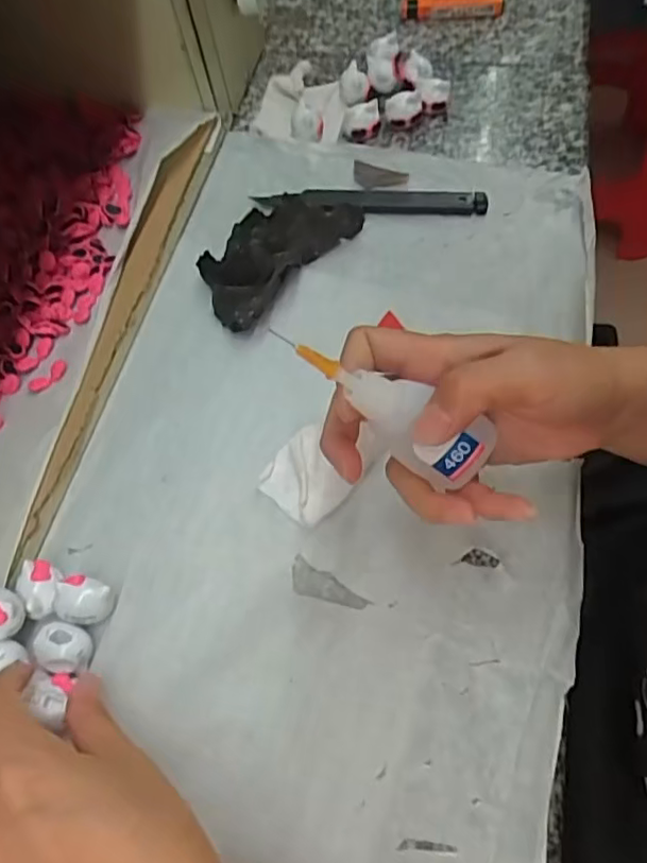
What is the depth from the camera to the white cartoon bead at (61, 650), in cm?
28.6
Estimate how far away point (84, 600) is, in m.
0.28
